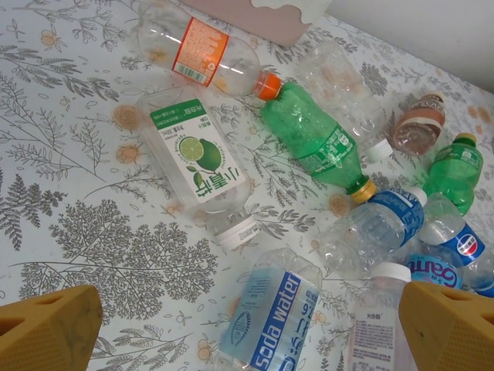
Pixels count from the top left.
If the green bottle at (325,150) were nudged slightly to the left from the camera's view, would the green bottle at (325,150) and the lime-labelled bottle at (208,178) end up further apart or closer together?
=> closer together
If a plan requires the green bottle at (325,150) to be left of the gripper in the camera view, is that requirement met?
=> no
